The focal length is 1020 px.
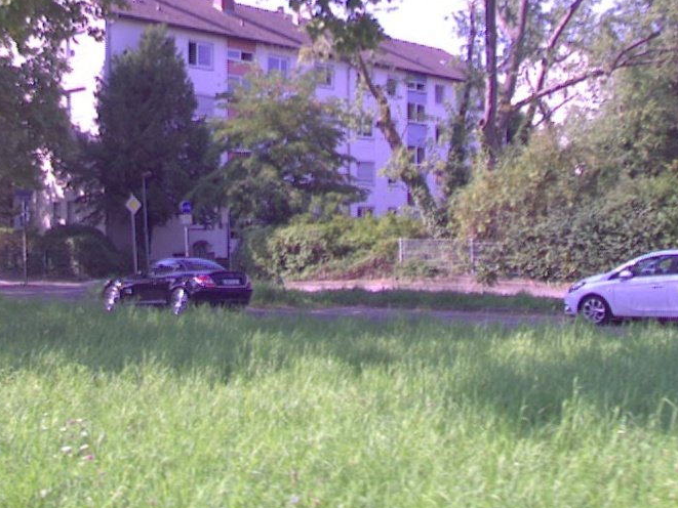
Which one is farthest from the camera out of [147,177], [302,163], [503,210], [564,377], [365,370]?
[147,177]

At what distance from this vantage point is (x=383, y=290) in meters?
26.0

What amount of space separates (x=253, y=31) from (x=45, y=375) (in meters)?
52.4

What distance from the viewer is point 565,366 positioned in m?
7.69

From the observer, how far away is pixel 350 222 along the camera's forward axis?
119 feet

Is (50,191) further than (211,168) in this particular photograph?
Yes

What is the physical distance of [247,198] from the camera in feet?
123

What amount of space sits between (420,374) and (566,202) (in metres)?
20.3

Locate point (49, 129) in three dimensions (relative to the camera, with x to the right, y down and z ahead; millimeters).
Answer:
(-11577, -4856, 40230)

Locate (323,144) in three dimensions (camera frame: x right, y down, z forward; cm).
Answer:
(-68, -418, 4015)

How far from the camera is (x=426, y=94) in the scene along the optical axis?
226 ft

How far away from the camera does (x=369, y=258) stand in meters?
31.9

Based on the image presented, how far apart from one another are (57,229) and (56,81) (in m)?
12.5

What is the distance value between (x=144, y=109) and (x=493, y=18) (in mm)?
23339

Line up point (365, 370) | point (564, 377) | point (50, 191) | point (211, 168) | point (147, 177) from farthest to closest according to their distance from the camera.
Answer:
point (50, 191)
point (211, 168)
point (147, 177)
point (365, 370)
point (564, 377)

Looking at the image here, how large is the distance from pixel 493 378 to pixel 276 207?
95.0ft

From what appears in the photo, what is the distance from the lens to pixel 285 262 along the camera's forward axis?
1359 inches

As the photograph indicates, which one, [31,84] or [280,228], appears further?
[31,84]

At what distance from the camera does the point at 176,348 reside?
939 cm

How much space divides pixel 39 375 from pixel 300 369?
6.81ft

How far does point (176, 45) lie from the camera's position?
52.2 m

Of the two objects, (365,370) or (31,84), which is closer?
(365,370)

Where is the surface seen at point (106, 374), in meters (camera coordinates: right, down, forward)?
(-1.86, 0.92, 8.05)
